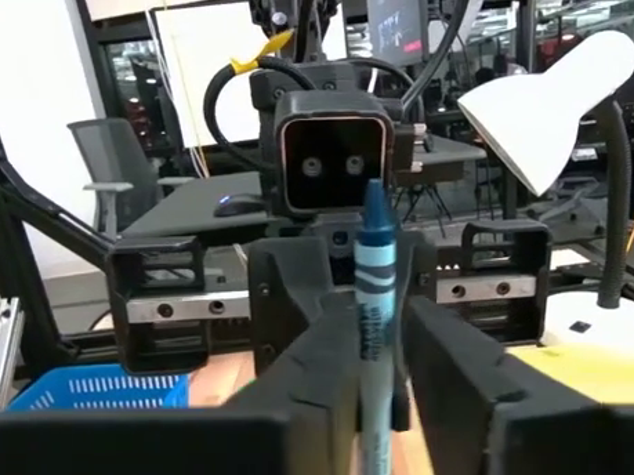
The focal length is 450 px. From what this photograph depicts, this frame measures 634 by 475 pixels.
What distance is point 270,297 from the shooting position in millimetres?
172

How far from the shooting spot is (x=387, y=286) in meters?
0.097

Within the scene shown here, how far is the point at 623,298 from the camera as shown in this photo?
0.494m

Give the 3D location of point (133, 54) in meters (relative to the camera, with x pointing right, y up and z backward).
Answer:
(-1.315, 1.315, -3.290)

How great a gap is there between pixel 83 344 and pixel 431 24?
1.091 m

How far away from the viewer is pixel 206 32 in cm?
273.3

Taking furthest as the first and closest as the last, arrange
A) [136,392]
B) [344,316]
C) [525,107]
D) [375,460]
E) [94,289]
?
[94,289] > [136,392] > [525,107] > [375,460] > [344,316]

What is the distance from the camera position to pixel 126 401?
17.94 inches

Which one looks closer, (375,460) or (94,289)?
(375,460)

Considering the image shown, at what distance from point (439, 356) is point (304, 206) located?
0.447 feet

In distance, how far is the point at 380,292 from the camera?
9.6cm

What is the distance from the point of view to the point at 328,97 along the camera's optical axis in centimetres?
20.1

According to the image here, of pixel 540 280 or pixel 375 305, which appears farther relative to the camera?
pixel 540 280

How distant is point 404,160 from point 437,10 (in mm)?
1143

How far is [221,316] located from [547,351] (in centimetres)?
37.5

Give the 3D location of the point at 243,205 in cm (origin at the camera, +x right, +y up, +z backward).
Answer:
(-15.7, 7.0, -98.5)

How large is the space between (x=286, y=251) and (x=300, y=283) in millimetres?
16

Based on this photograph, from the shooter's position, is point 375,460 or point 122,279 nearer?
point 375,460

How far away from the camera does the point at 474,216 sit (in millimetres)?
3262

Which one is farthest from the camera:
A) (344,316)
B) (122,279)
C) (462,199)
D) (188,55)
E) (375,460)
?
(462,199)

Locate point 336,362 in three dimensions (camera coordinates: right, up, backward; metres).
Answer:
(0.003, -0.019, -0.070)

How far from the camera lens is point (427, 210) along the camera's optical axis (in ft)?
11.135

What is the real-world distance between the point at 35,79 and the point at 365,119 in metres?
3.250
